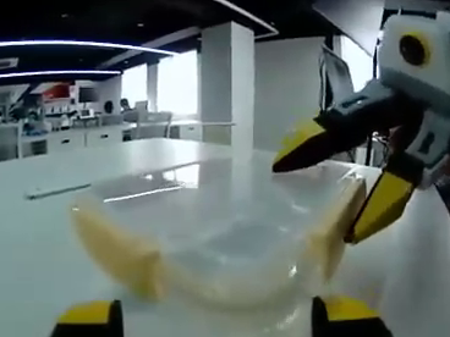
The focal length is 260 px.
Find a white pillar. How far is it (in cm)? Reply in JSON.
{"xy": [228, 43], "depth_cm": 433.9}
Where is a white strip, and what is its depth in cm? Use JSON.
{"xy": [67, 72], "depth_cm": 548.9}
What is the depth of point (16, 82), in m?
4.964
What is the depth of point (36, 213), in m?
0.306
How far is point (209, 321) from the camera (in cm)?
15.1
